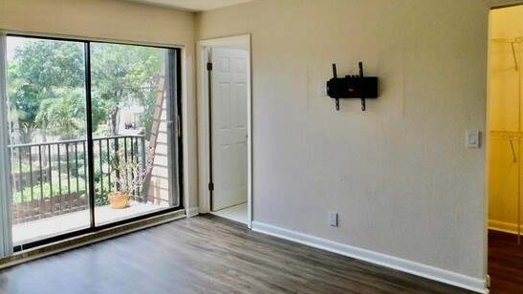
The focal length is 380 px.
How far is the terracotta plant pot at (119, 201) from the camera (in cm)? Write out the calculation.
Edge pixels: (108, 199), (129, 199)
True span ~ 25.7 cm
Apparent span = 129 - 108 = 21 px
Depth = focal length * true span / apparent span = 380 * 25.7 / 21 = 465.0 cm
